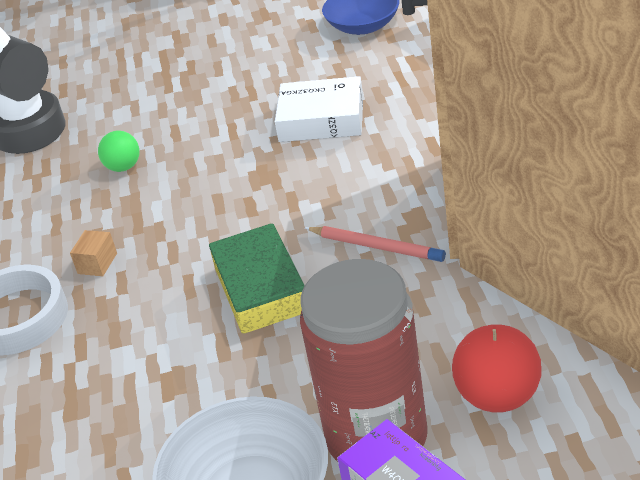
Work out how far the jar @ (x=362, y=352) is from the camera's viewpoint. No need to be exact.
About 74 cm.

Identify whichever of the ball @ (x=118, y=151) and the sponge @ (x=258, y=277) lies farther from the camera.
The ball.

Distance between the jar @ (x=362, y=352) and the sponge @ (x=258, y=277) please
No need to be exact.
About 24 cm.

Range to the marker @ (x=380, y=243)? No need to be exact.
About 102 cm.

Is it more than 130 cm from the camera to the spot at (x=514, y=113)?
No.

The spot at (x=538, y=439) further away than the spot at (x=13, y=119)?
No.

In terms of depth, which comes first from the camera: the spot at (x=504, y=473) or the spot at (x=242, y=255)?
The spot at (x=504, y=473).

